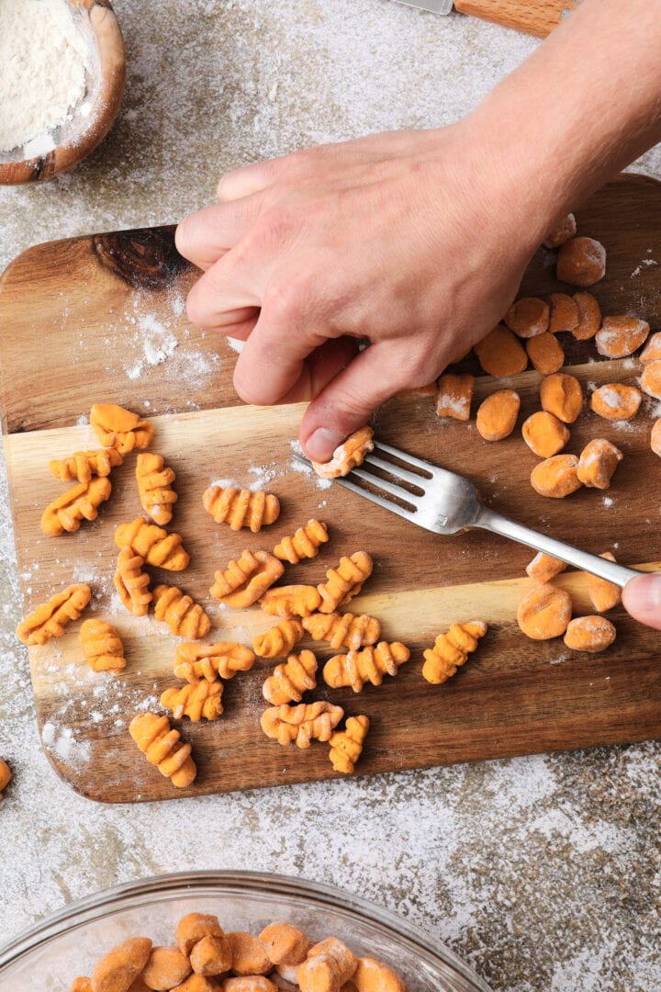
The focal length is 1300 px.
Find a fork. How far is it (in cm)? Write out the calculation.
Location: (458, 507)
Edge pixels: (295, 456), (633, 575)
Size in pixels = √((633 − 295)² + (575 − 456)²) = 358 px
True size ≈ 14.2 cm
Distance from the camera = focal length × true size / size in pixels = 1300 × 14.2 / 358 = 51.6 cm
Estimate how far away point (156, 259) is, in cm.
53.6
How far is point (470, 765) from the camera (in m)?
0.543
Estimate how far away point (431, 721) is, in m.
0.526
